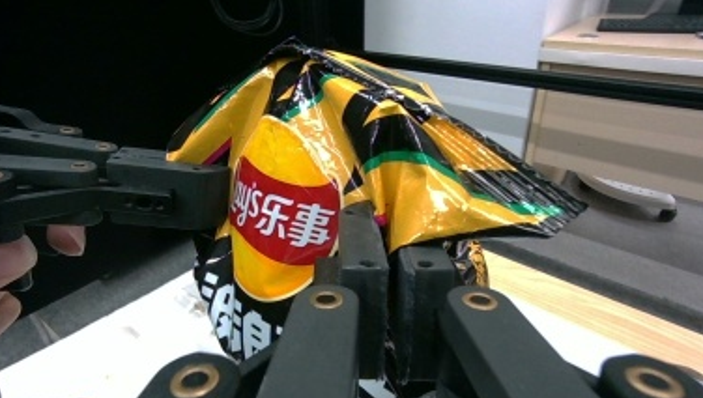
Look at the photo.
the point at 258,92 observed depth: 16.1 cm
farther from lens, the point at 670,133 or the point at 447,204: the point at 670,133
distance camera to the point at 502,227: 9.8 cm
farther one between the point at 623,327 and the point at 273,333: the point at 623,327
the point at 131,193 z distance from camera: 14.8 cm
